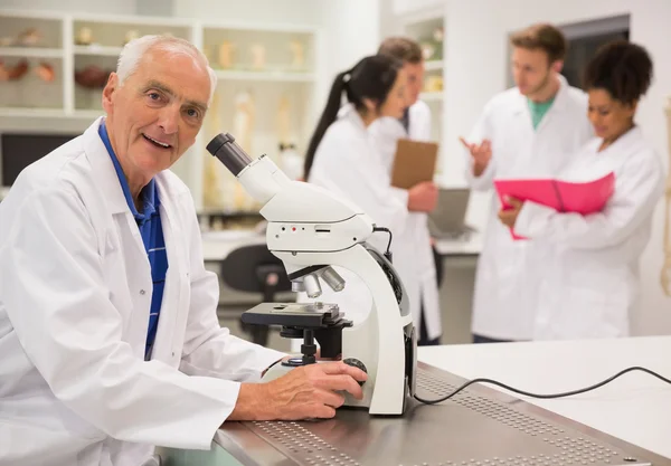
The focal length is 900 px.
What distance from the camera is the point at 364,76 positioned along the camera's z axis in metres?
3.34

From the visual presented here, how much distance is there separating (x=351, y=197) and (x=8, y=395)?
1.95m

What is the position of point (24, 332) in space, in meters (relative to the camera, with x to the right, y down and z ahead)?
(-0.48, 0.15, 1.38)

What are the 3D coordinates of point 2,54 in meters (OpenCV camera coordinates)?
(-2.26, -1.21, 6.12)

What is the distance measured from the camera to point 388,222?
3.39 meters

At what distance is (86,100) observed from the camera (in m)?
6.44

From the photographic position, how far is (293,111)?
23.5 ft

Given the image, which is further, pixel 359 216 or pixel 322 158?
pixel 322 158

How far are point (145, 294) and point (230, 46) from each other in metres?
5.31

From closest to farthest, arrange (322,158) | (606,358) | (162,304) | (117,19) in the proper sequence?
(162,304) → (606,358) → (322,158) → (117,19)

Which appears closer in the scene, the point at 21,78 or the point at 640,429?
the point at 640,429

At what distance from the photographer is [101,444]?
1.50m

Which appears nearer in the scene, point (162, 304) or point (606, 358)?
point (162, 304)

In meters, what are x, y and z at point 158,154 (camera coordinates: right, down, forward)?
(-0.31, -0.14, 1.58)

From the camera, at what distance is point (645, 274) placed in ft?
13.0

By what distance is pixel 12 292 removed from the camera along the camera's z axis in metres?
1.40

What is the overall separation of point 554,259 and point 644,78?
2.34 feet

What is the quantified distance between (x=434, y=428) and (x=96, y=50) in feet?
17.6

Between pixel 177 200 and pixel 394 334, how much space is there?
564 millimetres

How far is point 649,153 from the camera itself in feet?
9.75

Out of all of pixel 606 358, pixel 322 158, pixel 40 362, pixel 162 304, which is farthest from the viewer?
pixel 322 158

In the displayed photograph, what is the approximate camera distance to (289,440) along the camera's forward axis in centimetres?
132

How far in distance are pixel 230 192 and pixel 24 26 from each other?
6.03 ft
